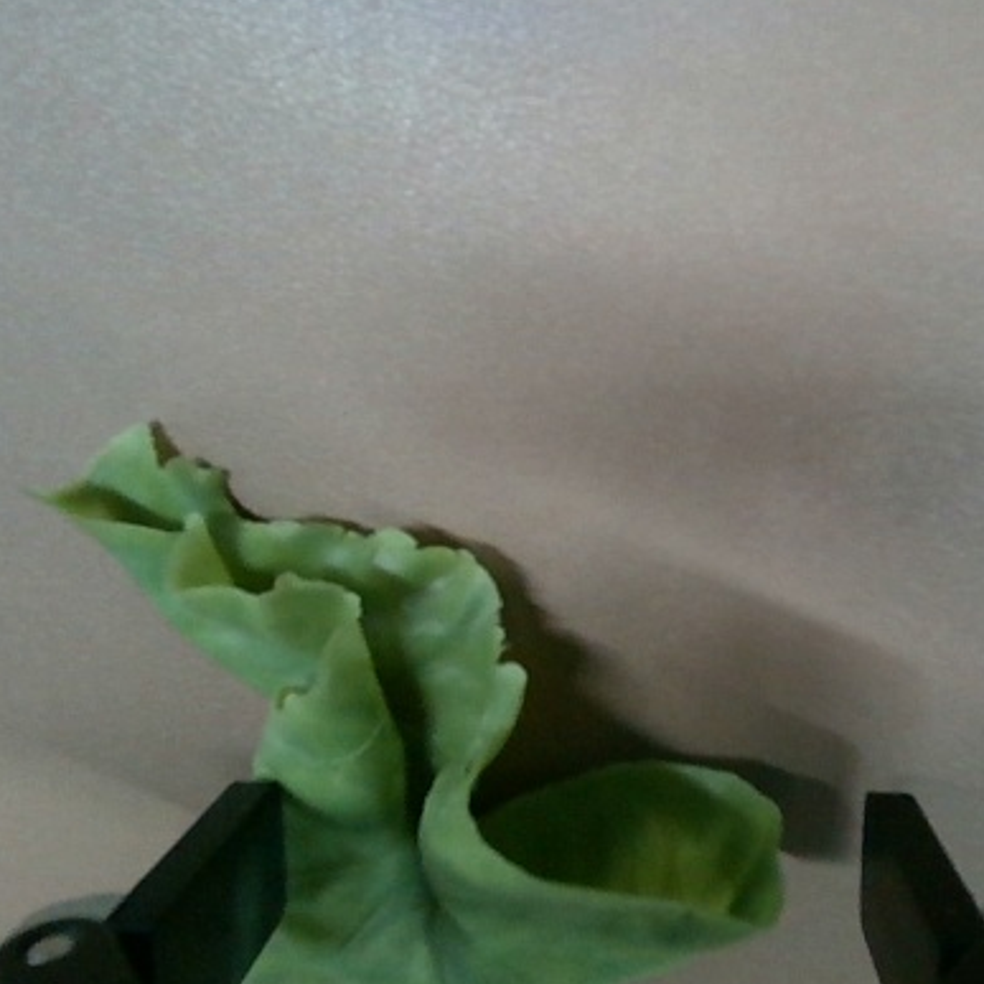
Point to the lettuce, then give the depth in mm.
Answer: (410, 825), 146 millimetres
